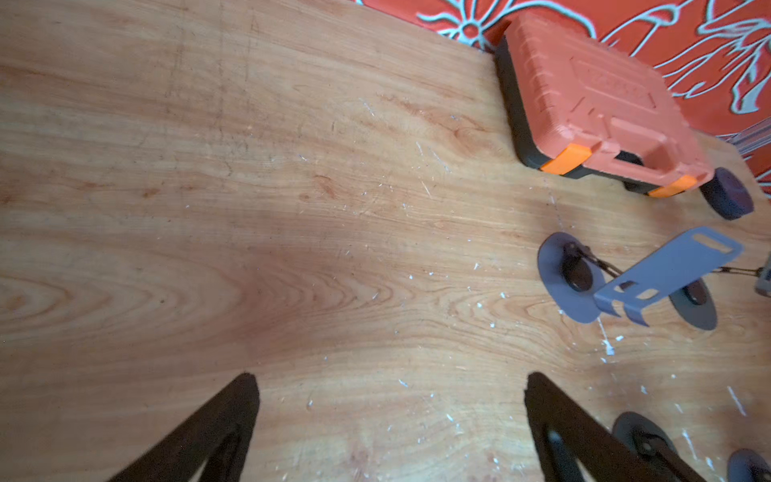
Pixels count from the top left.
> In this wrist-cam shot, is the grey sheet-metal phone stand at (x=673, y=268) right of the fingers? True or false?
true
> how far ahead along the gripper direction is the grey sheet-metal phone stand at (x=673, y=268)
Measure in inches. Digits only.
4.1
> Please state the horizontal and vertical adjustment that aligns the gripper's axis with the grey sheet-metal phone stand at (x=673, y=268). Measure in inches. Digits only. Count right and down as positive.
[8.3, 1.0]
